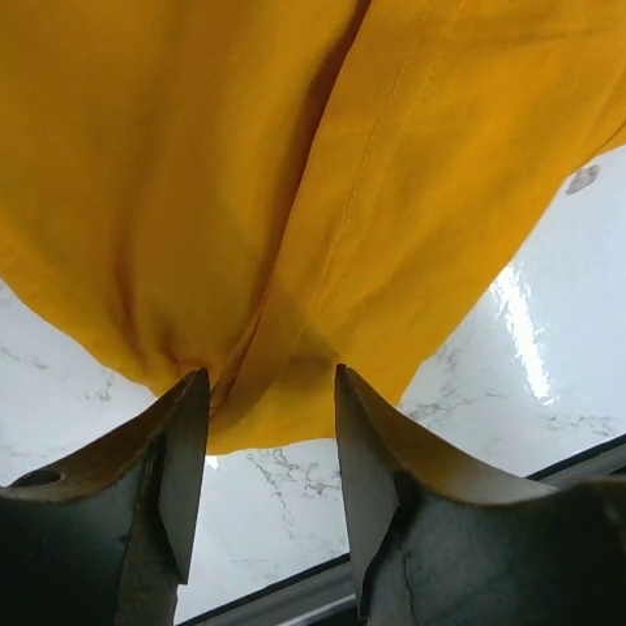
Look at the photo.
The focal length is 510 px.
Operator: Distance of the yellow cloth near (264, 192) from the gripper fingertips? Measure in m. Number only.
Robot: 0.053
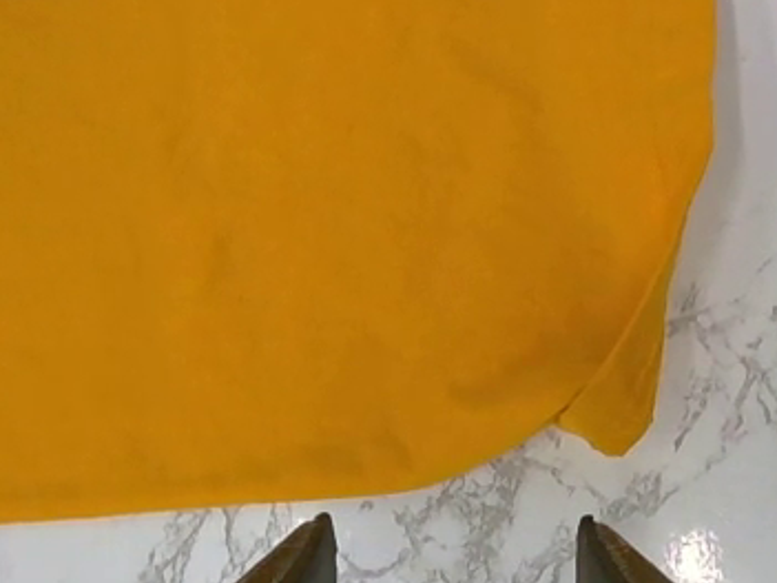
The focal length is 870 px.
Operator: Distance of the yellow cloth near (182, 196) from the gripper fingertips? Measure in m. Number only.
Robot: 0.215
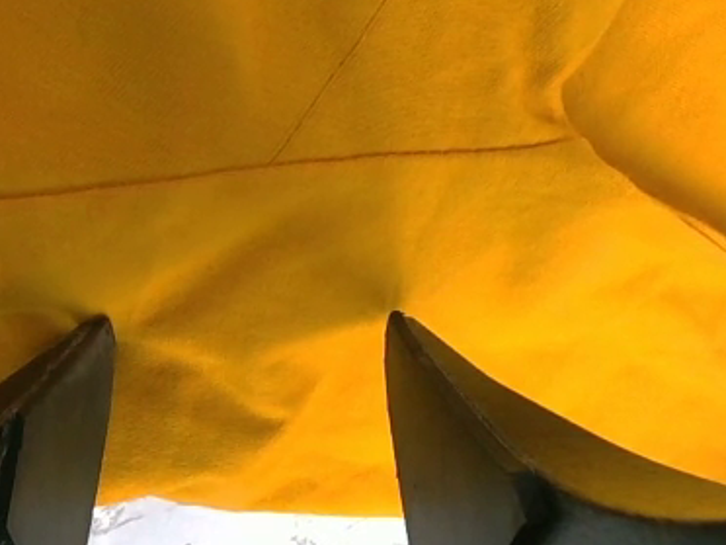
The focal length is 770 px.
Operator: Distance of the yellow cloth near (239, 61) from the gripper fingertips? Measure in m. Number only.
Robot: 0.053
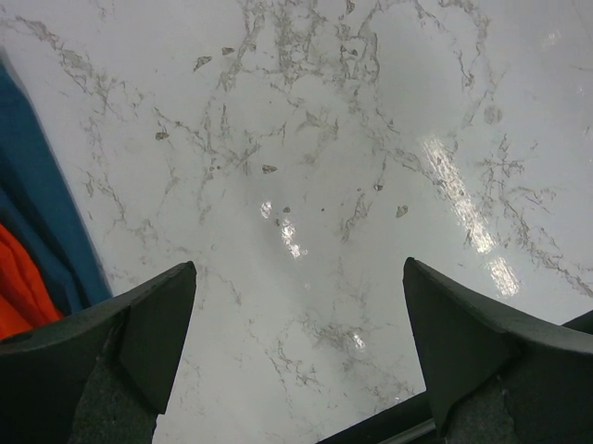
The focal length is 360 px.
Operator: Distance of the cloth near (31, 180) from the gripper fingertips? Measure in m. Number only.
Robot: 0.249
